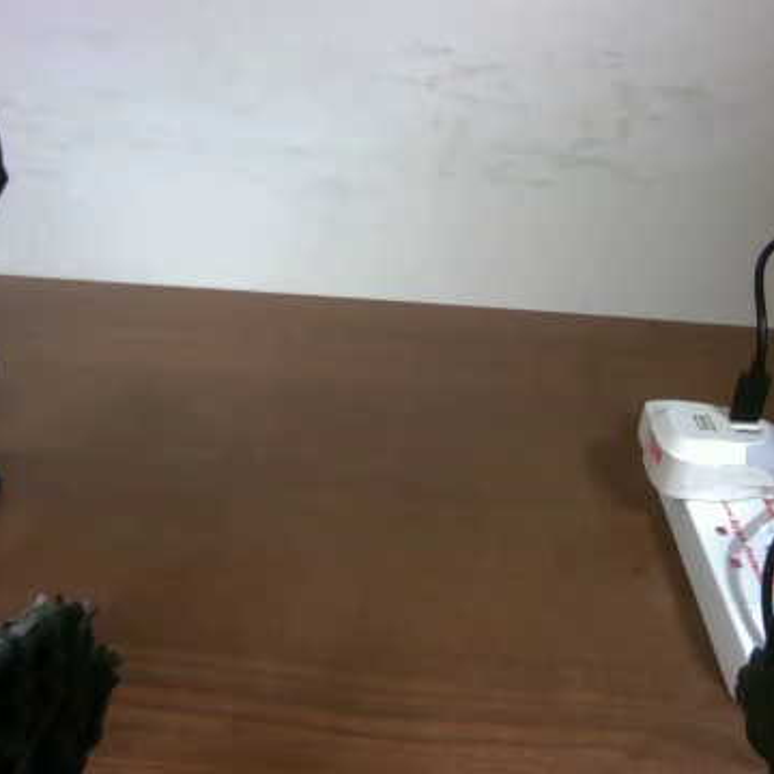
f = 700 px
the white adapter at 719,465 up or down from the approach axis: Down
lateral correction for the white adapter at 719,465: Right
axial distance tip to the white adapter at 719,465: 229 millimetres
